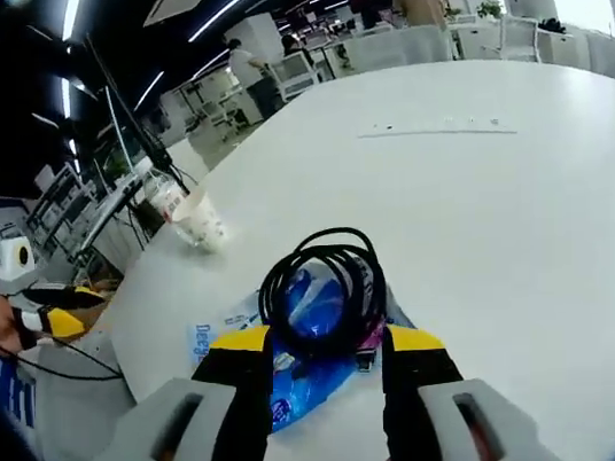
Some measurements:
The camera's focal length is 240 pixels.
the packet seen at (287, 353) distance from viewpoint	18 cm.
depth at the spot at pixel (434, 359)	7 cm.
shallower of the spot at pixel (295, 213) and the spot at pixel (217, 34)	The spot at pixel (295, 213).
